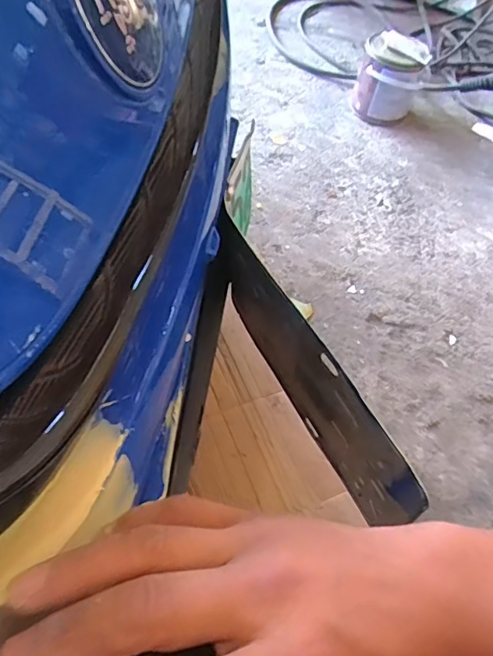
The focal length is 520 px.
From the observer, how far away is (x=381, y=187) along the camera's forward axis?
123.6cm

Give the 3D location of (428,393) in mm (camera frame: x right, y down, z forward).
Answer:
(325, 118, 928)

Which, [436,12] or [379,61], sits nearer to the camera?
[379,61]

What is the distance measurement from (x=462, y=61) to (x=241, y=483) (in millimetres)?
1447

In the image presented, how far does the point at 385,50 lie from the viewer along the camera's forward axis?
4.151ft

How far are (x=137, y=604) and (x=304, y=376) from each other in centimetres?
31.9

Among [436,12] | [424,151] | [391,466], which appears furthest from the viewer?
[436,12]

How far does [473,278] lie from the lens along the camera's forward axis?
1.081m

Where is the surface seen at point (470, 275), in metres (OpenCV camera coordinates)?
(0.470, -0.110, 1.090)

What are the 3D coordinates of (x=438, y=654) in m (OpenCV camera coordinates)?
(0.068, 0.116, 0.184)

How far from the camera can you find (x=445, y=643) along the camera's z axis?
7.36 inches

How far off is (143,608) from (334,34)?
1786 millimetres

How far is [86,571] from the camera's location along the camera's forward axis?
0.176 meters

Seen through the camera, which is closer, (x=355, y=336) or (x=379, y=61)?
(x=355, y=336)

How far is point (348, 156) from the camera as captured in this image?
1302 mm

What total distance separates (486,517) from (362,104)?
41.16 inches

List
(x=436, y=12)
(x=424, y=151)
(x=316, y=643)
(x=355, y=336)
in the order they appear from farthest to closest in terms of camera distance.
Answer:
(x=436, y=12), (x=424, y=151), (x=355, y=336), (x=316, y=643)

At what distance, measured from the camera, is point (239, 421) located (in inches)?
34.34

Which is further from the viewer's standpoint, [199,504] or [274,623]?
[199,504]

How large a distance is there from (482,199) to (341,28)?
0.783 meters

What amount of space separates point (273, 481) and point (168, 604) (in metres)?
0.683

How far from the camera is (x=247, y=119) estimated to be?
4.436ft

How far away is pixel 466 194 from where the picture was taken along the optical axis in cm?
123.2
